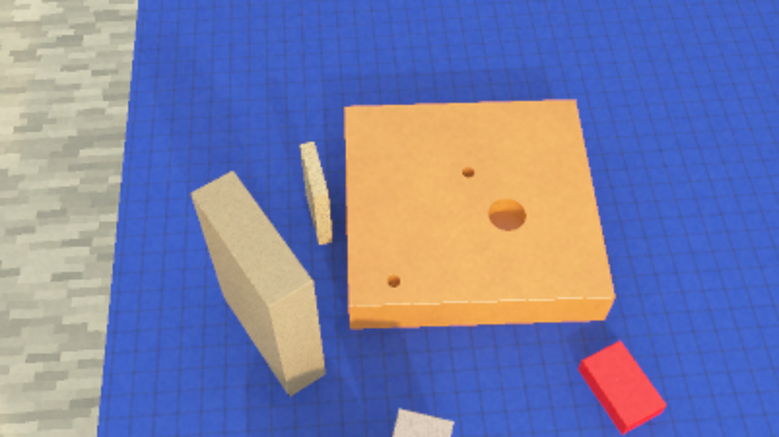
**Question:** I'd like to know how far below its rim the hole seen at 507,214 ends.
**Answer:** ~20 mm

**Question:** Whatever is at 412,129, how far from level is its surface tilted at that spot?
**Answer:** ~0°

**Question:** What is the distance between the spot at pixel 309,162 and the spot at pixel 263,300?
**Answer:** ~184 mm

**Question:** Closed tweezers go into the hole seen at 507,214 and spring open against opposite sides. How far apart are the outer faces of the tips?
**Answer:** ~32 mm

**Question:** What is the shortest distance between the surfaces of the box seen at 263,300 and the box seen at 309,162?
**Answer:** ~59 mm

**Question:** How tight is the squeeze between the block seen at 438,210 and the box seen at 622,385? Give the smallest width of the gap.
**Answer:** ~27 mm

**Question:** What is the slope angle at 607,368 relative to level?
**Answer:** ~0°

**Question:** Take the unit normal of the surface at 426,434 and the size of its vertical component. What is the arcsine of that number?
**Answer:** ~90°

